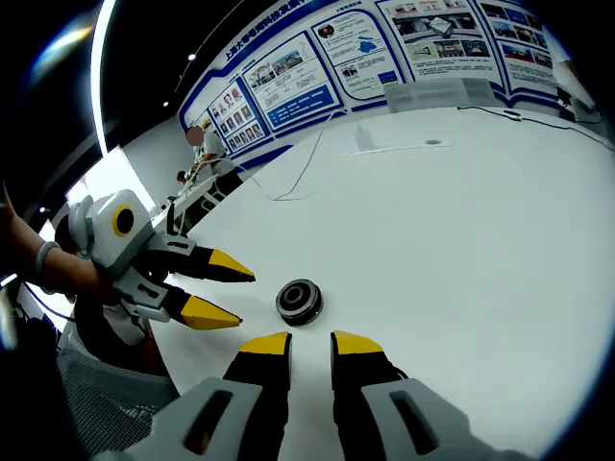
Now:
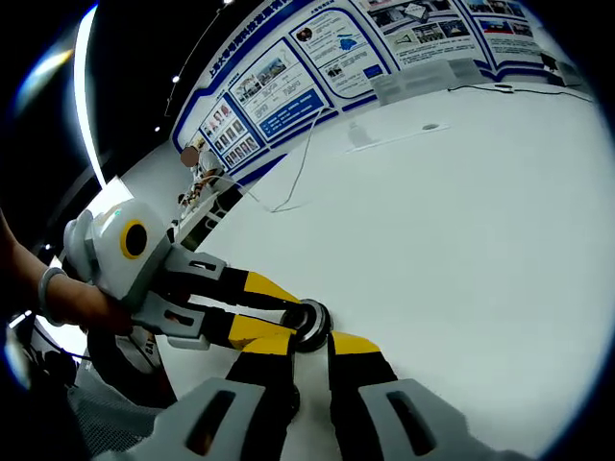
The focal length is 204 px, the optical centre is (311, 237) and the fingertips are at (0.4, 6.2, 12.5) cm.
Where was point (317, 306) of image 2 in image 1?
[312, 286]
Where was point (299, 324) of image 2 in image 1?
[293, 299]
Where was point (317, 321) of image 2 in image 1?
[310, 298]
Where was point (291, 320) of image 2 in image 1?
[286, 297]
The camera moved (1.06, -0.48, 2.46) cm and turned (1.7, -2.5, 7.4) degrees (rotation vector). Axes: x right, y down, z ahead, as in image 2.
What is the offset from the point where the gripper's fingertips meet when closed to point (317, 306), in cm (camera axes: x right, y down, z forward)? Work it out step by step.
In image 1: (312, 286)
Lens distortion: too large to triangulate
Depth by eye: about 15.1 cm
Right of the camera: about 0.5 cm
Down from the camera: about 5.4 cm
Offset = (right, down, depth) - fingertips = (0.5, 5.4, 15.1) - (0.4, 6.2, 12.5) = (0.1, -0.8, 2.6) cm
Between the fingers? no
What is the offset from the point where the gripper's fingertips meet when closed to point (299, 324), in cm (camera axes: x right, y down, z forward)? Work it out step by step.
In image 1: (293, 299)
Lens distortion: too large to triangulate
Depth by eye: about 14.4 cm
Right of the camera: about -0.9 cm
Down from the camera: about 6.6 cm
Offset = (right, down, depth) - fingertips = (-0.9, 6.6, 14.4) - (0.4, 6.2, 12.5) = (-1.3, 0.4, 1.9) cm
Between the fingers? no
